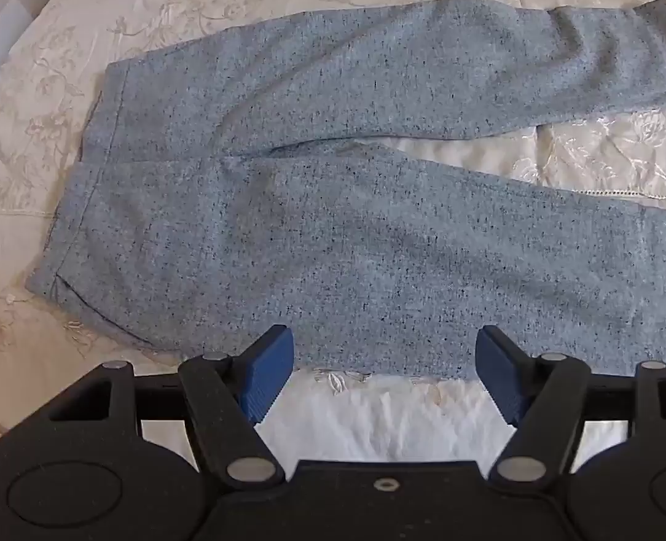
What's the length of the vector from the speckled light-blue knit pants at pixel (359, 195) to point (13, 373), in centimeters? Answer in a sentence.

Measured in 3D, the distance from the speckled light-blue knit pants at pixel (359, 195) to point (13, 373) is 45.2 cm.

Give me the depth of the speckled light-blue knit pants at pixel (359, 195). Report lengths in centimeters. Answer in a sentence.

The speckled light-blue knit pants at pixel (359, 195) appears at a camera distance of 43.9 cm.

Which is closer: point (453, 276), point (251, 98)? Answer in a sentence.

Measured from the camera, the closer of point (453, 276) and point (251, 98) is point (453, 276).

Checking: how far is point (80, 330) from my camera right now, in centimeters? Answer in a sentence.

Relative to the camera, point (80, 330) sits at a depth of 44.3 cm.

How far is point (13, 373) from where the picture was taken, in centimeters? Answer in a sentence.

The camera sees point (13, 373) at a depth of 43.8 cm.

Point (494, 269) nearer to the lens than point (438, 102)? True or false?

true

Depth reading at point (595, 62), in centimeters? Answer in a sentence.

Point (595, 62) lies at roughly 46.5 cm from the camera.

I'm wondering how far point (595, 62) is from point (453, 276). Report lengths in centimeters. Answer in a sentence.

Point (453, 276) and point (595, 62) sit about 34.8 cm from each other.

